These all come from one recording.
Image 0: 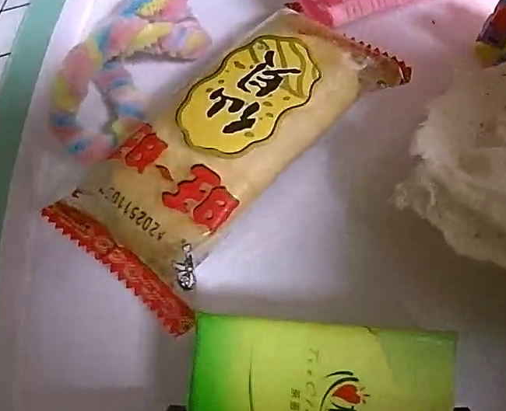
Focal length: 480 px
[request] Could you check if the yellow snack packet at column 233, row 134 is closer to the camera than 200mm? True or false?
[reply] true
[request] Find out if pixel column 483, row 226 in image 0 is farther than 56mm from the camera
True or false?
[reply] true
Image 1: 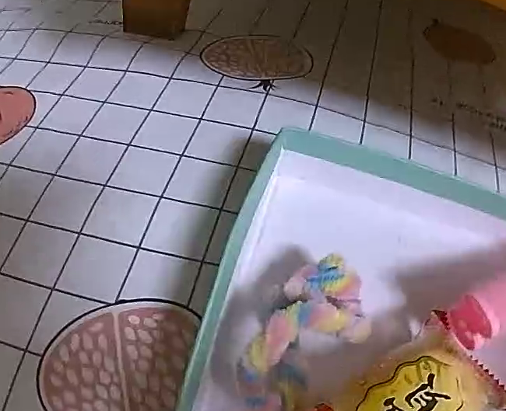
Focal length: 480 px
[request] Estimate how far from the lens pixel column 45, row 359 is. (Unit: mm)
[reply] 172
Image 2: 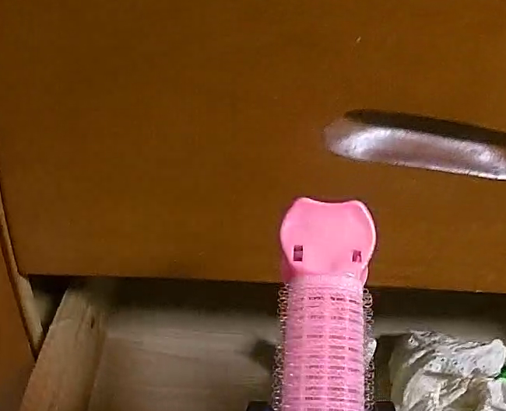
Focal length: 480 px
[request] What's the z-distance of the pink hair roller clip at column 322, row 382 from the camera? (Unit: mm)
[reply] 109
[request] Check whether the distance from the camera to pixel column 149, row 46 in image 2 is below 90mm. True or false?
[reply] false
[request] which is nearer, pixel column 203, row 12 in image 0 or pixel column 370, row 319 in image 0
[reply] pixel column 370, row 319 in image 0
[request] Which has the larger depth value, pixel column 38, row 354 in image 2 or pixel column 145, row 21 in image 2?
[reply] pixel column 38, row 354 in image 2
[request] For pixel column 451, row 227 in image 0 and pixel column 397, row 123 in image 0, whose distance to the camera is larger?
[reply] pixel column 397, row 123 in image 0
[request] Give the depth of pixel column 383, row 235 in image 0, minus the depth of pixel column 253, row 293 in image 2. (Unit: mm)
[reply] -217
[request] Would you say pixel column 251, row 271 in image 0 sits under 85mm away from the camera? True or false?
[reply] false
